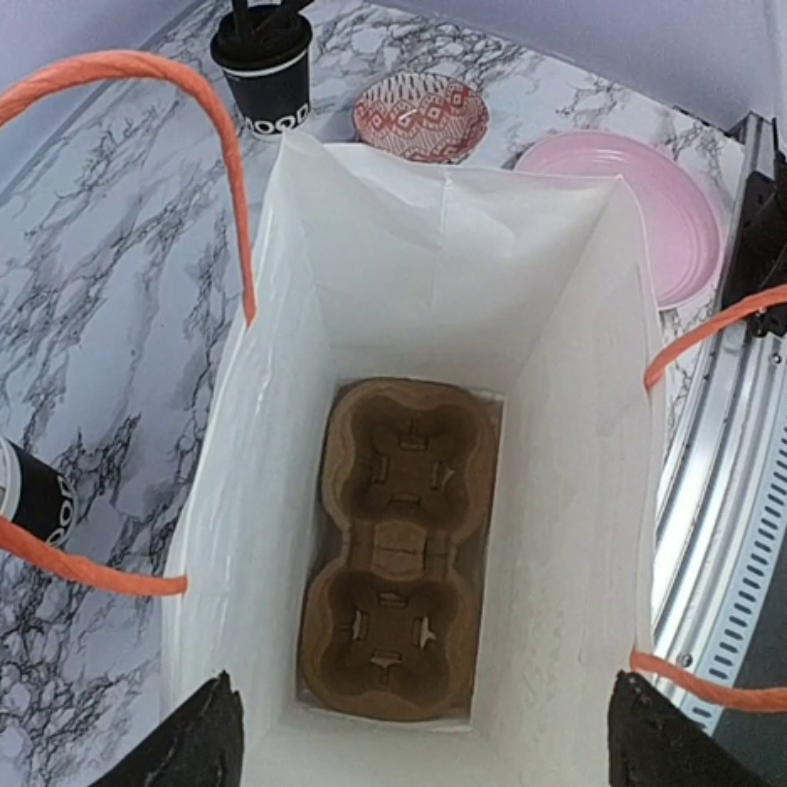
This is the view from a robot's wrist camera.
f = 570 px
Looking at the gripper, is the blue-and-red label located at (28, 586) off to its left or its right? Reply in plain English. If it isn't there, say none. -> none
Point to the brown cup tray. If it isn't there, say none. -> (401, 574)
